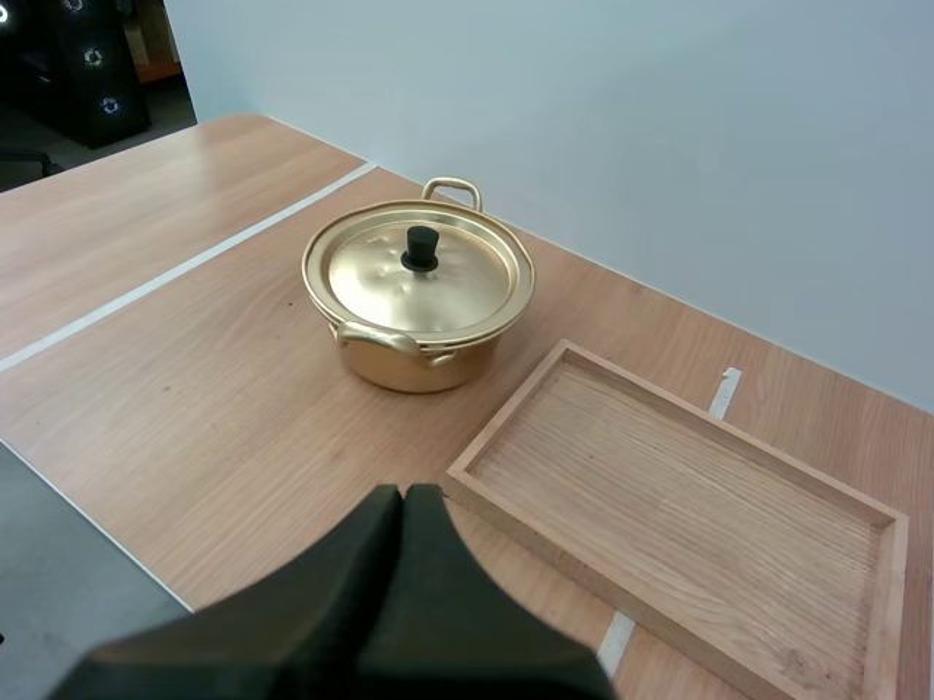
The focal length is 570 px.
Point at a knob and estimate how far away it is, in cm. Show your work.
Position in the image: (422, 244)
Edges: (420, 225), (420, 271)
Apparent span = 271 - 225 = 46 px
Real span: about 3.3 cm
Depth = focal length * real span / apparent span = 570 * 3.3 / 46 = 40.9 cm
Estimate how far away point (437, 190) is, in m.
0.630
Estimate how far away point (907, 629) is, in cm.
33.5
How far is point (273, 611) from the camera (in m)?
0.062
